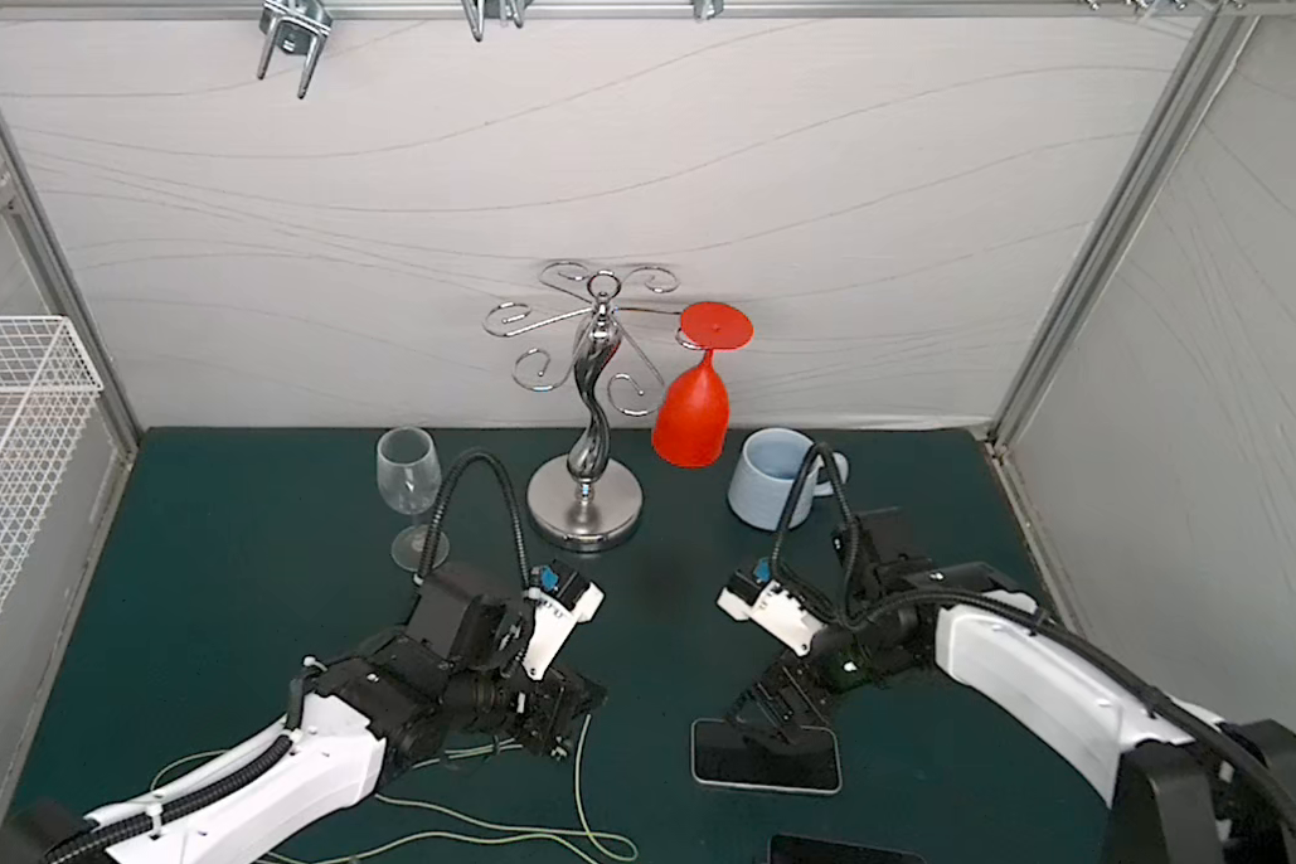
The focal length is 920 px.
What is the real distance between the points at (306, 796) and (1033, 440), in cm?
109.3
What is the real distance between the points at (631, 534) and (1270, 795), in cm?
74.4
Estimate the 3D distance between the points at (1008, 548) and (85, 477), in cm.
118.8
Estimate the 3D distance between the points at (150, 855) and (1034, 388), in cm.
115.8
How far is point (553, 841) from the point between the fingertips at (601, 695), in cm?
17.4
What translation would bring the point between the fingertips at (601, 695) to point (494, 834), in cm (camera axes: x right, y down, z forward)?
-9.9, 14.8, 7.2
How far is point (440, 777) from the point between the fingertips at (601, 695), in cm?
21.9
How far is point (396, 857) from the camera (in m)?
0.88
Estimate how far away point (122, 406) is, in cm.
120.7
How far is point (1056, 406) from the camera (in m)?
1.20
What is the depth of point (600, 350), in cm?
95.5
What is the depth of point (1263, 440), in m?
0.84
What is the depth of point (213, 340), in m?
1.16
